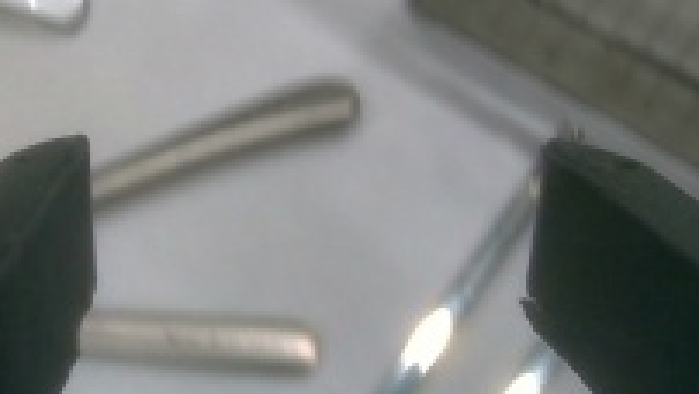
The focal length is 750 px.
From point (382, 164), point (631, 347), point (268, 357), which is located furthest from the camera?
point (382, 164)

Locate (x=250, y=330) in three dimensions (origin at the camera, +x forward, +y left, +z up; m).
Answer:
(0.194, 0.026, -0.034)

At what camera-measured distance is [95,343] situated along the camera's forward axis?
0.19 meters

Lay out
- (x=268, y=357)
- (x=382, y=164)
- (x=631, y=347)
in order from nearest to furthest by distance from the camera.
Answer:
(x=631, y=347)
(x=268, y=357)
(x=382, y=164)

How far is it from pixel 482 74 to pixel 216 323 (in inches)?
4.29

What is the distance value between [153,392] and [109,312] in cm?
2.4

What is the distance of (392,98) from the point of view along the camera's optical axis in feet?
0.75

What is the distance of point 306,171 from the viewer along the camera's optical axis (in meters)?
0.21

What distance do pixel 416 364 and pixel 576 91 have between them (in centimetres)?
9.2

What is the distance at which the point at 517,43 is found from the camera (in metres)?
0.22

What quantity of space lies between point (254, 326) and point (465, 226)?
63mm

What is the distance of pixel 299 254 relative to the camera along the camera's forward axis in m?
0.20

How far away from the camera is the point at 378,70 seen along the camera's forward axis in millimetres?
232

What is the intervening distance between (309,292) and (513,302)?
0.05 m

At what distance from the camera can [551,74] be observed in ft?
0.74

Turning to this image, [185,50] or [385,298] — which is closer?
[385,298]

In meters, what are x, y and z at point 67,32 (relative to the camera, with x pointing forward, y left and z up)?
(0.229, 0.091, 0.053)

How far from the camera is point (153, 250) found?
202mm

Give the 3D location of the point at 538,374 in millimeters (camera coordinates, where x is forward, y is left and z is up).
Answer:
(197, -45, -43)

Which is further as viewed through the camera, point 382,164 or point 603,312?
point 382,164

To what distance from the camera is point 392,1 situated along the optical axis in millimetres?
243

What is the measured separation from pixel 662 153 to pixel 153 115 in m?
0.15

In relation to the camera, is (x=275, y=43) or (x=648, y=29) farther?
(x=275, y=43)
